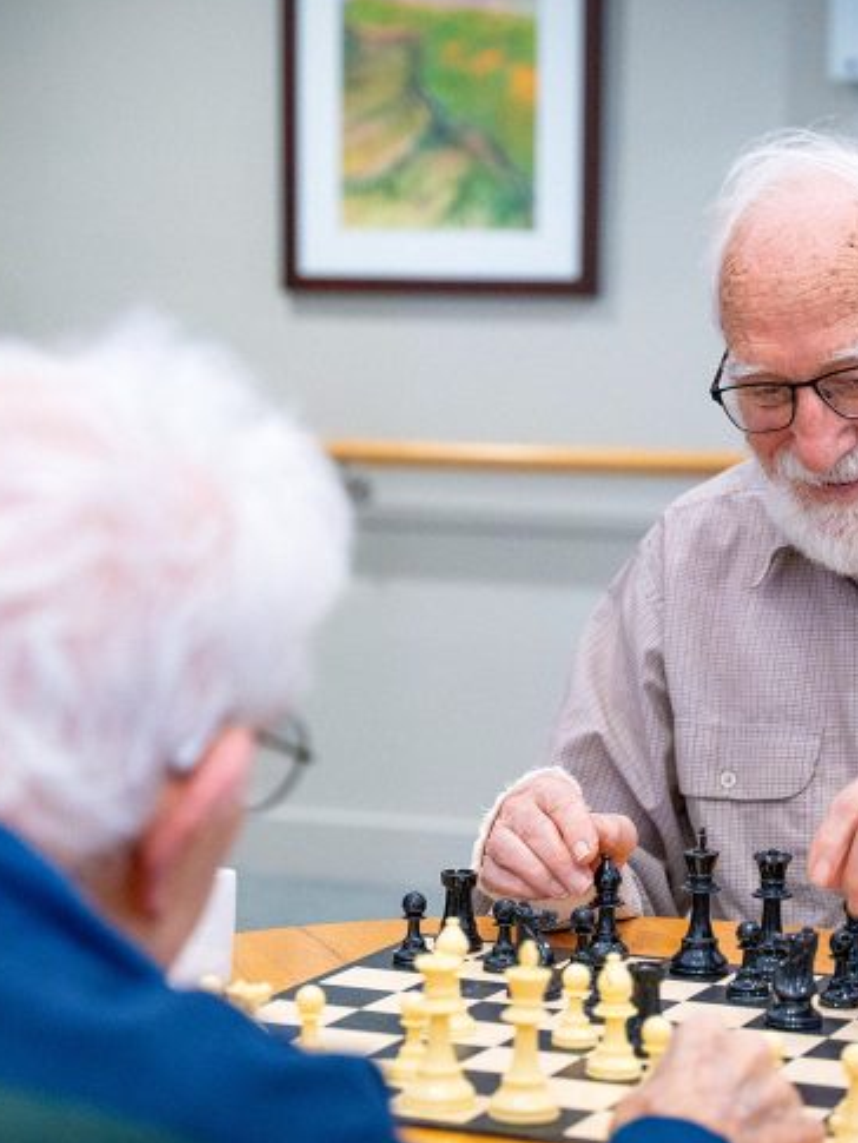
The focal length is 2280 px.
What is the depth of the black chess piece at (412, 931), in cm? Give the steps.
Endpoints: (420, 892), (406, 970)
Actual size ≈ 8.2 cm
Size in pixels = √((420 − 406)² + (970 − 892)²) = 79 px
Distance from the camera = focal length × actual size ÷ size in pixels = 2280 × 8.2 ÷ 79 = 236.7 cm
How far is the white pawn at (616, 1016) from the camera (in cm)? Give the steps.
Endpoints: (614, 955), (613, 1082)
Actual size ≈ 11.0 cm
Size in pixels = √((614 − 613)² + (1082 − 955)²) = 127 px
Distance from the camera = focal length × actual size ÷ size in pixels = 2280 × 11.0 ÷ 127 = 197.5 cm
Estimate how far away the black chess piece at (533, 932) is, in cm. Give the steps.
Endpoints: (542, 910), (548, 967)
Actual size ≈ 6.2 cm
Size in pixels = √((548 − 542)² + (967 − 910)²) = 57 px
Distance from the camera = focal length × actual size ÷ size in pixels = 2280 × 6.2 ÷ 57 = 248.0 cm
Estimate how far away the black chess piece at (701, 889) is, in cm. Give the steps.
Endpoints: (703, 828), (683, 978)
Actual size ≈ 15.7 cm
Size in pixels = √((703 − 683)² + (978 − 828)²) = 151 px
Distance from the camera = focal length × actual size ÷ size in pixels = 2280 × 15.7 ÷ 151 = 237.1 cm
